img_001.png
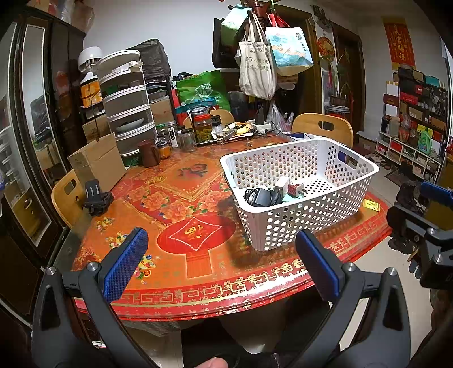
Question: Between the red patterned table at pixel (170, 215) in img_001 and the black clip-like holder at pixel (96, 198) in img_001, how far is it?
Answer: 29.2cm

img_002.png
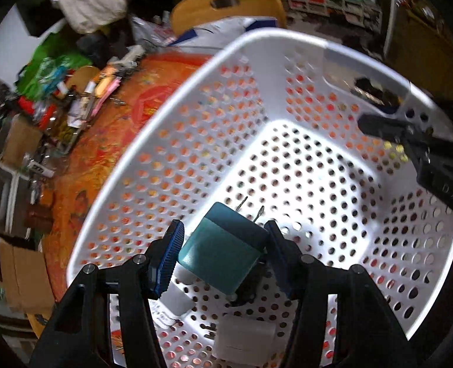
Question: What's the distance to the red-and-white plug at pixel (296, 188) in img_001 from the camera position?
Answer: 35.5cm

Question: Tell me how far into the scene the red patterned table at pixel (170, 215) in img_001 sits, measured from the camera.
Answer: 44.6cm

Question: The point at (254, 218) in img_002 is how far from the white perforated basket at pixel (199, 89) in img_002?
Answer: 13.9cm

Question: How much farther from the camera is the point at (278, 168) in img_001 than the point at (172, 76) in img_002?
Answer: 9.8cm

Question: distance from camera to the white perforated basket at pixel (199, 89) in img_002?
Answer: 12.5cm

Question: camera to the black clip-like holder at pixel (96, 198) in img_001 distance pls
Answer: 47.8cm

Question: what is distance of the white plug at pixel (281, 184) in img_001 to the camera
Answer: 39.0cm

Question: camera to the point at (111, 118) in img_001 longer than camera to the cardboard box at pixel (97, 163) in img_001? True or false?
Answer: true

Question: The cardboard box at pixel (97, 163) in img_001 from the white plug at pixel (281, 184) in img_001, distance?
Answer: 64.5cm

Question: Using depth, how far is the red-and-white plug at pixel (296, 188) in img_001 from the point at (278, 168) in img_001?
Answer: 10.2cm

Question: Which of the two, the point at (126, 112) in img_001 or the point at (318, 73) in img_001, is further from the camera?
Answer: the point at (318, 73) in img_001

